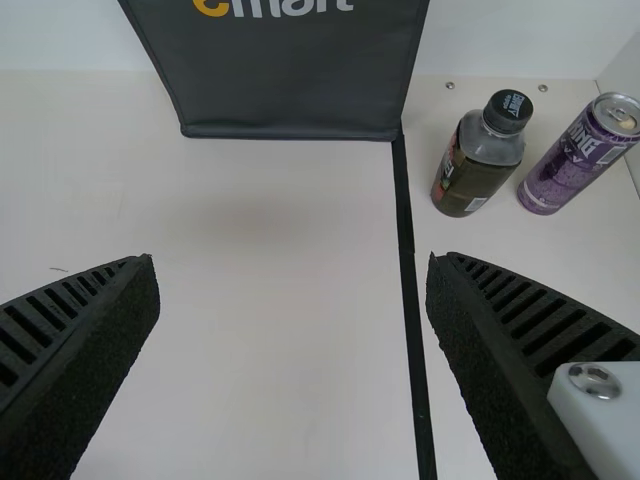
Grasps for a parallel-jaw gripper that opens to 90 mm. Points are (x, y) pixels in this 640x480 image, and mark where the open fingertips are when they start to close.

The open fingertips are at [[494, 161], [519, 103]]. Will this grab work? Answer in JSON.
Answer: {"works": true}

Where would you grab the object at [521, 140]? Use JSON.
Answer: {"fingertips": [[451, 116], [543, 133]]}

